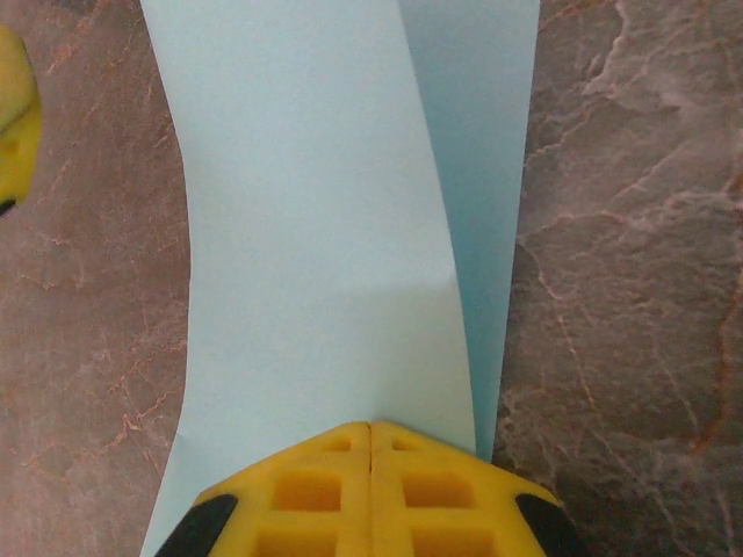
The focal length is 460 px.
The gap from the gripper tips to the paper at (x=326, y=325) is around 2.9 cm.
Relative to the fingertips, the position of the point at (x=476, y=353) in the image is higher.
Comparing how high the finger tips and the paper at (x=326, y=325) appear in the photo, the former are lower.
